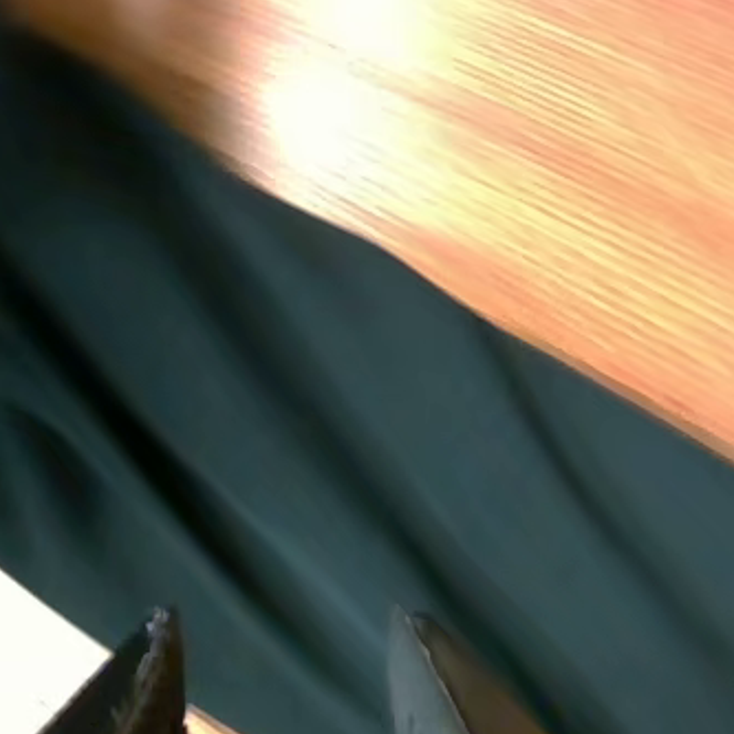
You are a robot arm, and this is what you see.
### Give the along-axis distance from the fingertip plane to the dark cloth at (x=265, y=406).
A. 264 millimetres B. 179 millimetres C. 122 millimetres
C

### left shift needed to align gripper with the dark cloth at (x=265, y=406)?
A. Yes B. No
A

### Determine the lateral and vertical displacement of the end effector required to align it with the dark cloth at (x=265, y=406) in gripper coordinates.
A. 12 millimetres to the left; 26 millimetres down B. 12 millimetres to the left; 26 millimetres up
A

